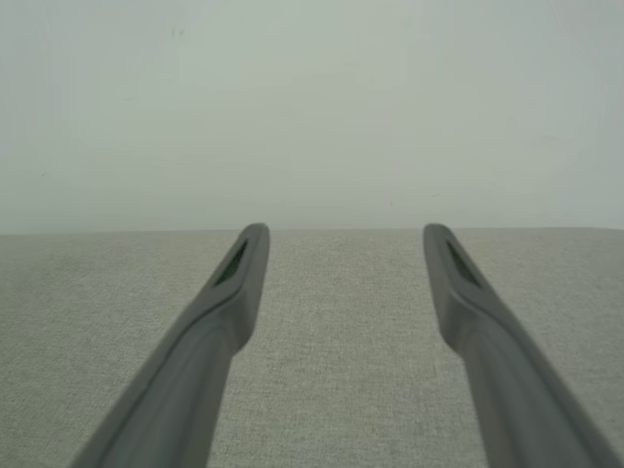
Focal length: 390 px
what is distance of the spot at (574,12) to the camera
approximately 473 mm
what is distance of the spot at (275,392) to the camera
approximately 266 mm
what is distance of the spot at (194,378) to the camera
approximately 73 mm
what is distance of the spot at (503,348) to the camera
approximately 69 mm
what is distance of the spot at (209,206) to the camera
approximately 693 mm
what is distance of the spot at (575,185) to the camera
approximately 572 mm
